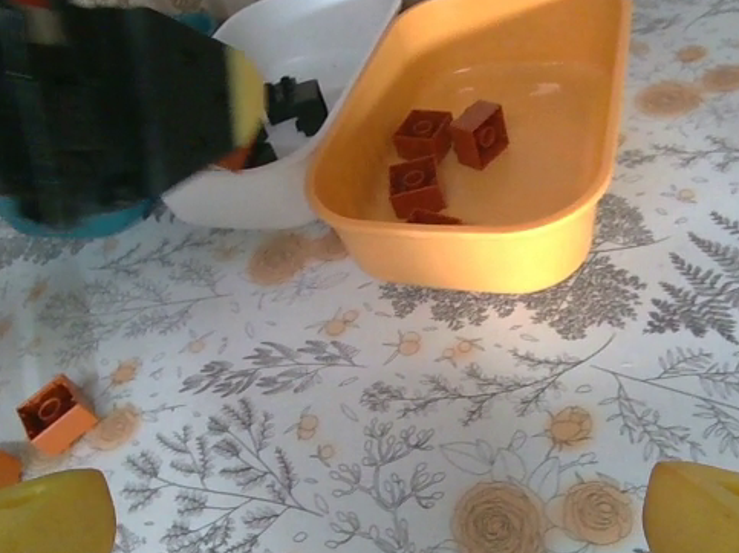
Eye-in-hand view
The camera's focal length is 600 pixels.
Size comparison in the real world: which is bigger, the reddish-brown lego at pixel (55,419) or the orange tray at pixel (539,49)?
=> the orange tray
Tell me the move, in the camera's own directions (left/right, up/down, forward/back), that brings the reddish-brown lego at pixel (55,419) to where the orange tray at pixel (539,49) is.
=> 302 mm right / 248 mm up / 110 mm forward
